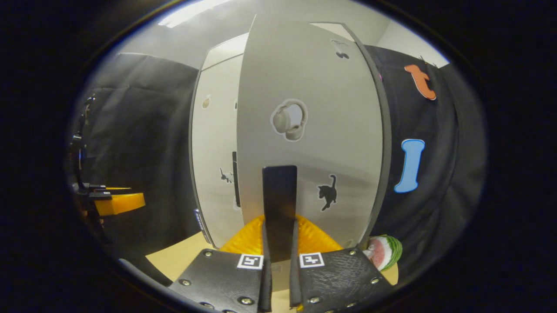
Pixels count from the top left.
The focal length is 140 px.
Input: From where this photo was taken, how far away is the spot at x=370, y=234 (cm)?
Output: approximately 31.6 cm
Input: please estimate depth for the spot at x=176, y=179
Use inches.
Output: approximately 16.9 in
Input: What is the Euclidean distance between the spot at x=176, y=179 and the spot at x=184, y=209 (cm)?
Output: approximately 16.5 cm
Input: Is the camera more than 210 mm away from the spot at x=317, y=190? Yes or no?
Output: no
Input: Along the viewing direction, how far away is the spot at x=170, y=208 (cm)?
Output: approximately 47.4 cm
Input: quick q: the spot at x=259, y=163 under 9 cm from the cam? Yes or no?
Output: no
